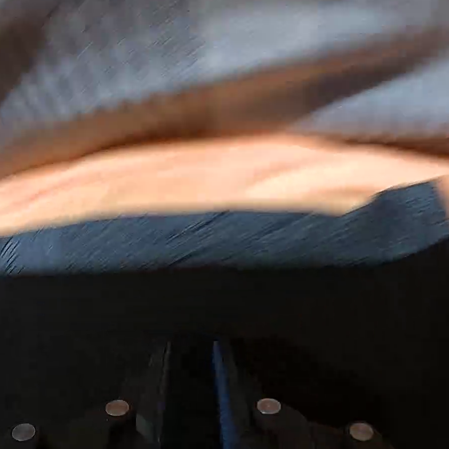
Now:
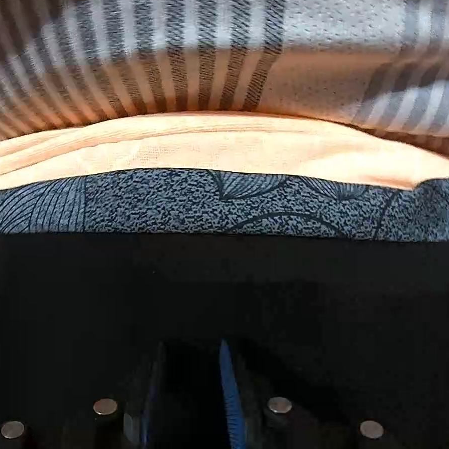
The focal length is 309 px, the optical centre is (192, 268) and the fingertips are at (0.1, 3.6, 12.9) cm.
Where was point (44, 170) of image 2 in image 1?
[36, 212]
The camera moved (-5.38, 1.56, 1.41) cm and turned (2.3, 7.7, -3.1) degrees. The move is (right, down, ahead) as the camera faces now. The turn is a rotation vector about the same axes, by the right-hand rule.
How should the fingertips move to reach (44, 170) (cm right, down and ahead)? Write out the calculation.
In image 1: (36, 212)
Lens distortion: too large to triangulate
Estimated depth ≈ 14.9 cm
Right of the camera ≈ -8.1 cm
Down from the camera ≈ -5.3 cm
Offset = (right, down, depth) - fingertips = (-8.1, -5.3, 14.9) - (0.1, 3.6, 12.9) = (-8.2, -8.9, 2.0) cm
Between the fingers? no
